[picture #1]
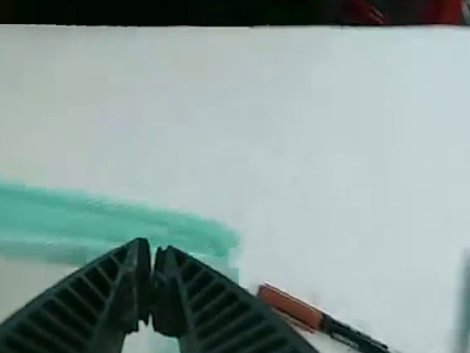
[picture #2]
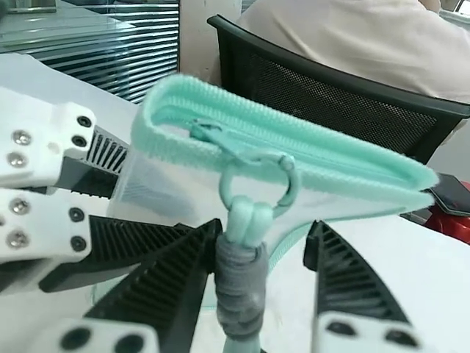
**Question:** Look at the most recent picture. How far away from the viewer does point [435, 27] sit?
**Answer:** 57.9 cm

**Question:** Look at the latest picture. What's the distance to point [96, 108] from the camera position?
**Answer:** 57.4 cm

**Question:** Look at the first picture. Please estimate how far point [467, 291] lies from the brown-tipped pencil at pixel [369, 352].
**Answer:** 7.7 cm

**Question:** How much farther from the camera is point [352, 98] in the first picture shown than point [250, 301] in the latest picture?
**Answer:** 31.6 cm

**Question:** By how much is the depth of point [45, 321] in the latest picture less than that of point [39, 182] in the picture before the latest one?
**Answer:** 11.8 cm

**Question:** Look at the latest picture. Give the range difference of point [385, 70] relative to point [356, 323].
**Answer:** 51.3 cm

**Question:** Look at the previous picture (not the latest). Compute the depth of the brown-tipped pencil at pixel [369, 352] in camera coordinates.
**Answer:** 33.7 cm

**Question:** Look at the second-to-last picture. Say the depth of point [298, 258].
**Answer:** 37.6 cm

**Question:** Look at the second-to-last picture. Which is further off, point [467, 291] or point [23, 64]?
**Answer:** point [23, 64]

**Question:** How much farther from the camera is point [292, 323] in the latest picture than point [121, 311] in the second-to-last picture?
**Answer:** 20.6 cm

